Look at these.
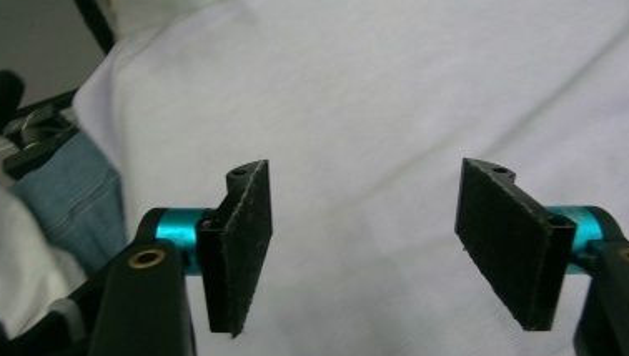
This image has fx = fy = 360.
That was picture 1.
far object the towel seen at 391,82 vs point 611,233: towel seen at 391,82
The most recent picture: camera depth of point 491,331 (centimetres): 14
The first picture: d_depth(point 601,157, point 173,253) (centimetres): 11
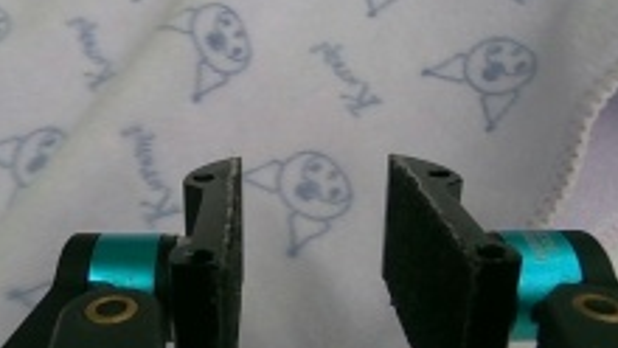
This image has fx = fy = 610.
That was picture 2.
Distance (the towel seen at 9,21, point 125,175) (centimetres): 7
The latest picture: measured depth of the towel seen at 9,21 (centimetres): 19
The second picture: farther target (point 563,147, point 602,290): point 563,147
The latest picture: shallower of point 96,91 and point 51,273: point 51,273
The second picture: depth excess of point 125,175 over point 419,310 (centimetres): 7
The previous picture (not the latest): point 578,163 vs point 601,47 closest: point 578,163
